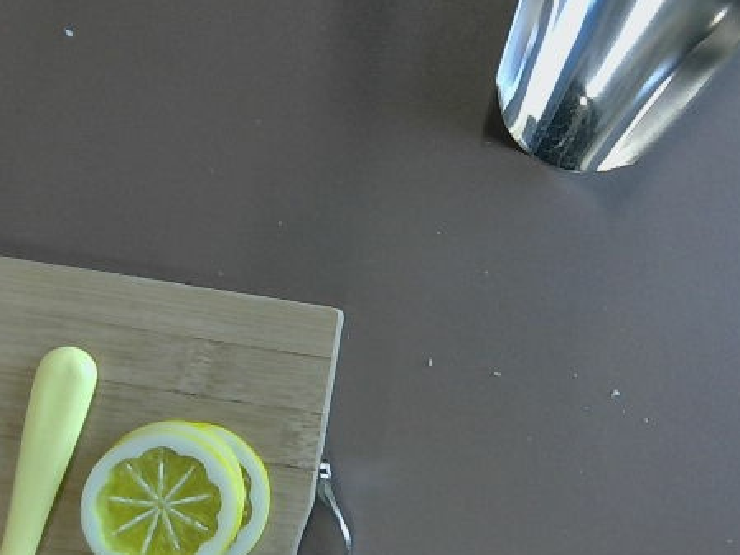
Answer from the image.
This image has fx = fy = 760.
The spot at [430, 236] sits 0.33 m from the camera.
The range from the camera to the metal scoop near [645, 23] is 0.31 m.
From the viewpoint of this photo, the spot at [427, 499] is 0.32 m away.
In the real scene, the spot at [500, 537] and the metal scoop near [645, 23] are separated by 0.22 m, point to point.
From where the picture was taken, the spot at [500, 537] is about 0.32 m away.
